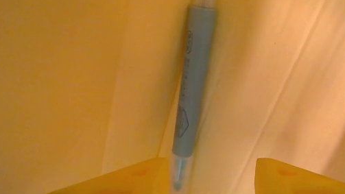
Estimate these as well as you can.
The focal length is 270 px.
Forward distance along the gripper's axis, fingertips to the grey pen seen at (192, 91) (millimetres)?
around 39 mm
